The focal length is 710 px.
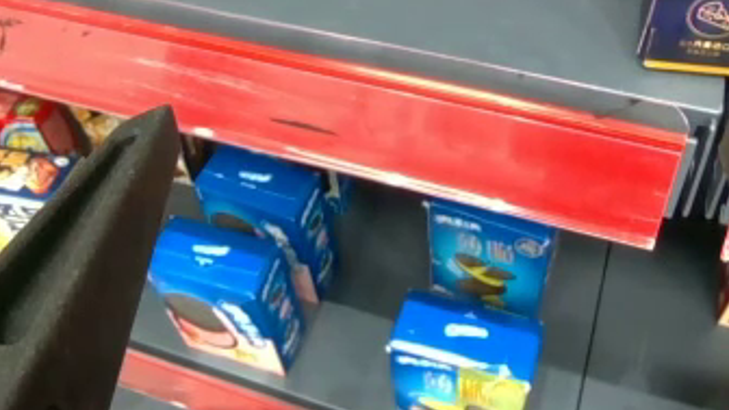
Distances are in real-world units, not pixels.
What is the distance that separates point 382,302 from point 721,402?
0.915ft

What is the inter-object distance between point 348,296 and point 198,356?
0.436 ft

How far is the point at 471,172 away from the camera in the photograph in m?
0.239

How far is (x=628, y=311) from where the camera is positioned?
0.601 m

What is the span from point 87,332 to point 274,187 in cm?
44.7

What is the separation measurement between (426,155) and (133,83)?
120mm

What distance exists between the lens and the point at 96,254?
9.2cm

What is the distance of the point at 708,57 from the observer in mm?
214

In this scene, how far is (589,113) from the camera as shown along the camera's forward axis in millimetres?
220

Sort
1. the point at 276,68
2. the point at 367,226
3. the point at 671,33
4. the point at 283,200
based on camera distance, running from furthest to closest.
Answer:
the point at 367,226 > the point at 283,200 > the point at 276,68 > the point at 671,33

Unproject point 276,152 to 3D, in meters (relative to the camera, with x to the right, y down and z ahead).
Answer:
(-0.032, -0.020, 0.269)

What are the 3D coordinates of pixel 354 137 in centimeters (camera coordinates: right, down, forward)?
(-0.3, -2.4, 25.1)

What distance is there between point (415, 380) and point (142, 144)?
42.2 cm

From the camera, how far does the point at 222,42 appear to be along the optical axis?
0.257 m

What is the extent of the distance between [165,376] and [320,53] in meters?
0.451

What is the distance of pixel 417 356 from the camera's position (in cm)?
47.8

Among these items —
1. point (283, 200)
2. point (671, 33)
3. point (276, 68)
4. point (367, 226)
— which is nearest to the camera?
point (671, 33)

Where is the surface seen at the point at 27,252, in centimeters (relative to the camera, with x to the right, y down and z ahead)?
(-4.1, 0.6, 8.9)

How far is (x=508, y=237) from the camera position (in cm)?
51.4

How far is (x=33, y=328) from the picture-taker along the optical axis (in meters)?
0.081

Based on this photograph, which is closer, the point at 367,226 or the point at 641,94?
the point at 641,94

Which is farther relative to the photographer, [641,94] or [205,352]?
[205,352]

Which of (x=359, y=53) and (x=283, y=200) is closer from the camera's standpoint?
(x=359, y=53)
